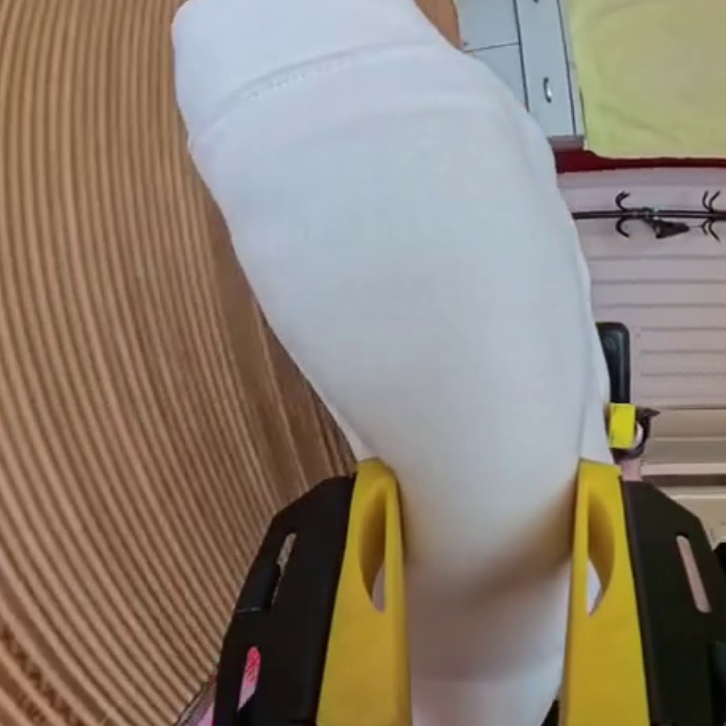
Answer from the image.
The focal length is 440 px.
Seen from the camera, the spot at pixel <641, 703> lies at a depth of 4.5 cm.
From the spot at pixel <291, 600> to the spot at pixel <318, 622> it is 0.8 cm.
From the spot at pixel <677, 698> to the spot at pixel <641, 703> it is 0.6 cm.
